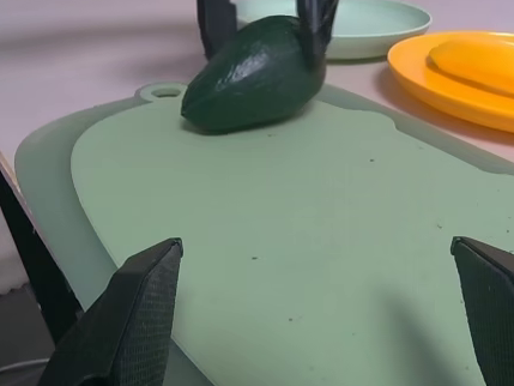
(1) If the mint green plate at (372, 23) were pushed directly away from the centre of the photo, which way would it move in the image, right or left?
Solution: right
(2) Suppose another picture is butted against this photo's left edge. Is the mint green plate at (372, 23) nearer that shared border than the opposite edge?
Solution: no
